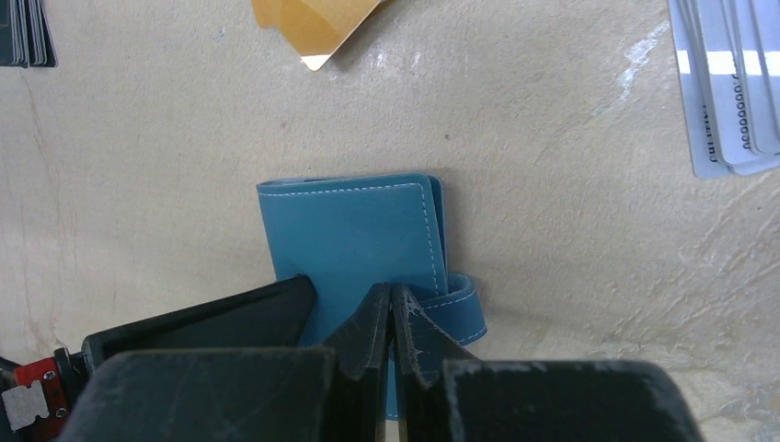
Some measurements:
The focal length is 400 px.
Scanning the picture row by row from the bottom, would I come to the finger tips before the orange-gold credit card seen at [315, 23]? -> yes
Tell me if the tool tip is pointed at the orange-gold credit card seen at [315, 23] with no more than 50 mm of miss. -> no
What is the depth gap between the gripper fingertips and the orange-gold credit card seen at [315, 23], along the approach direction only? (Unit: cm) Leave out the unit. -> 5.9
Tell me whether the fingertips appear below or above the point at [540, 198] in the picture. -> below
